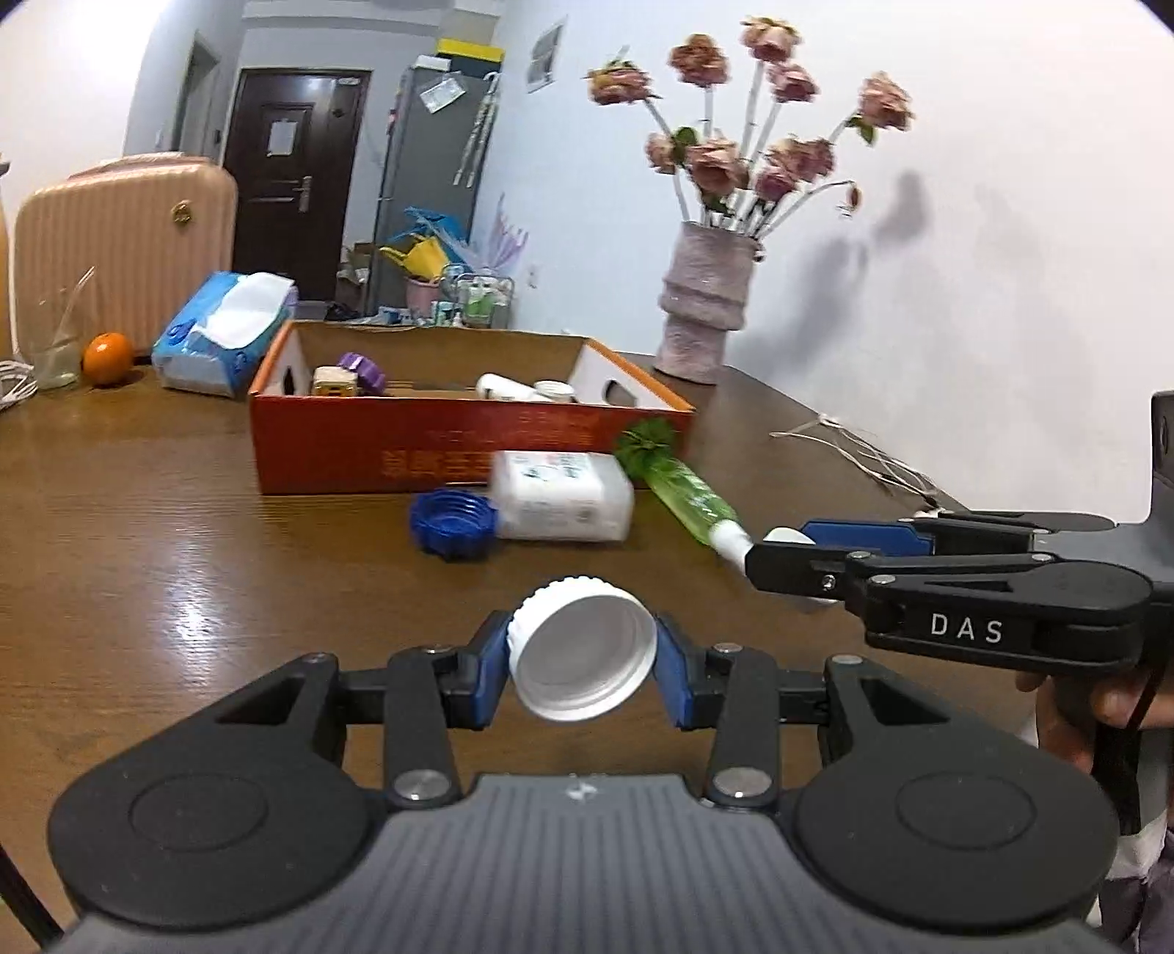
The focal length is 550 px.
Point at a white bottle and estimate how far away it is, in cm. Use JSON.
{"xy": [562, 496], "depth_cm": 32.9}
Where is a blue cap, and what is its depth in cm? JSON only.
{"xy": [452, 523], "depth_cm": 31.1}
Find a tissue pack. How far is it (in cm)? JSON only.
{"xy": [224, 335], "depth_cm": 42.5}
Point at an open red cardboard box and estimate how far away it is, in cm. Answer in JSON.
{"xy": [441, 456], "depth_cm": 36.0}
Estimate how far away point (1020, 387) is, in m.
0.52
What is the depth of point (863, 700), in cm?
7.8
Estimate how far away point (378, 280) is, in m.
2.90
